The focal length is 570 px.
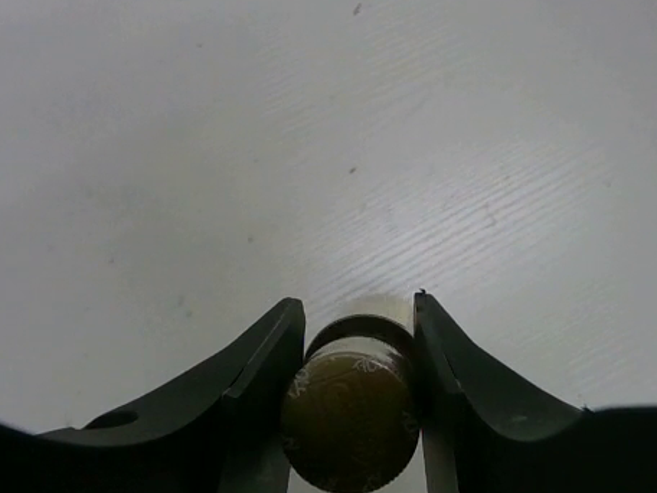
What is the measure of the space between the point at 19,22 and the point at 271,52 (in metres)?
0.142

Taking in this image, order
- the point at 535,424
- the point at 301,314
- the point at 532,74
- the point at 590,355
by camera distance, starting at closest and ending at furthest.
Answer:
the point at 535,424, the point at 301,314, the point at 590,355, the point at 532,74

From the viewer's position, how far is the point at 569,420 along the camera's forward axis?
0.207 ft

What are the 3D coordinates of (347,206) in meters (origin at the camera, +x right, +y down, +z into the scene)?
(0.010, -0.020, 0.284)

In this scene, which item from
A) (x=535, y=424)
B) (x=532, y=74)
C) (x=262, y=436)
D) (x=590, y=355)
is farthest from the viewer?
(x=532, y=74)

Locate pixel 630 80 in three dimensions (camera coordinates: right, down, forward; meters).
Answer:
(0.157, -0.087, 0.280)

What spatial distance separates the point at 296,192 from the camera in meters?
0.288

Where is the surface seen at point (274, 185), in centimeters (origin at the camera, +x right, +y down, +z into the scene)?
(-2.7, -3.1, 29.0)

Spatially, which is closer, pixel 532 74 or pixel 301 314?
pixel 301 314

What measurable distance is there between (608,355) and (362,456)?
0.675 feet

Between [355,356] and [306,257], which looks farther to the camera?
[306,257]

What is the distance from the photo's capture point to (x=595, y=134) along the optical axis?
0.907 feet

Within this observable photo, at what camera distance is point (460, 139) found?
28.4 centimetres

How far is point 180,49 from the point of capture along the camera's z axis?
12.19 inches

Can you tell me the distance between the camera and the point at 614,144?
0.274 metres

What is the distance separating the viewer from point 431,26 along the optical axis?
29.7cm

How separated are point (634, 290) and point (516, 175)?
0.080 m

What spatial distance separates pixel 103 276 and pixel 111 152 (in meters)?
0.065

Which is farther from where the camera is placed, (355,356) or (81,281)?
(81,281)

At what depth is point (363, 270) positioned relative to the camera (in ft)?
0.911

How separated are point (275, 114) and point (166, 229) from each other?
81mm

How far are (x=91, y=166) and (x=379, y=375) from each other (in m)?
0.253

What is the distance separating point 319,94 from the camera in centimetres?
29.7
